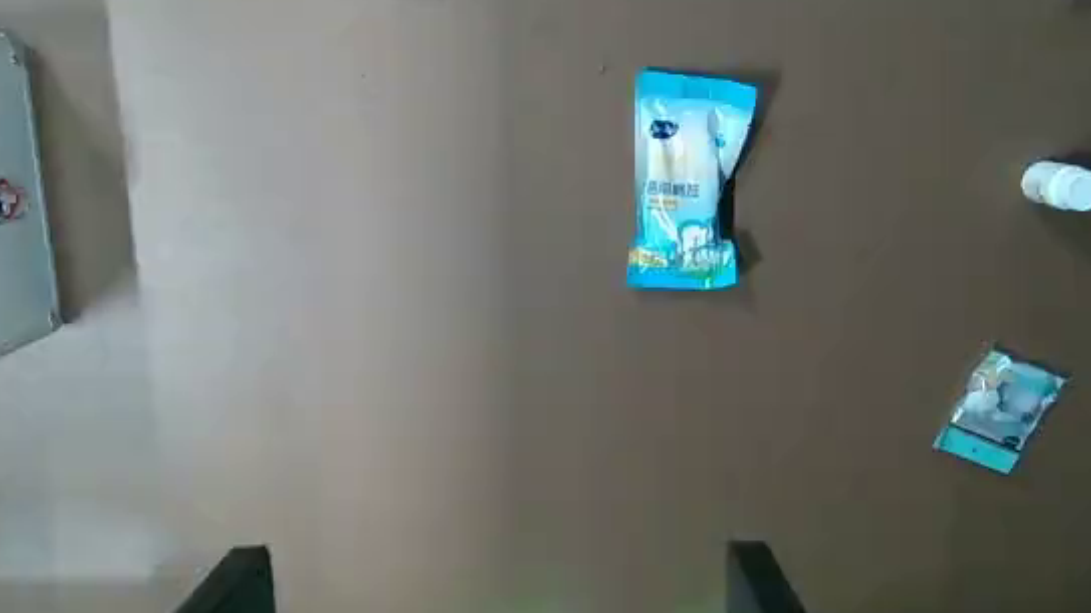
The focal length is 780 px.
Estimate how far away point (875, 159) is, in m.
0.625
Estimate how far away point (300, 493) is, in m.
0.720
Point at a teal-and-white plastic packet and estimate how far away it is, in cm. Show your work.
Location: (692, 119)
Edges: (678, 288), (699, 78)
Span in pixels = √((699 − 678)² + (288 − 78)²) = 211 px
True span ≈ 16.8 cm
Distance = focal length × true span ÷ span in pixels = 780 × 16.8 ÷ 211 = 62.1 cm
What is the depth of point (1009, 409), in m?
0.671
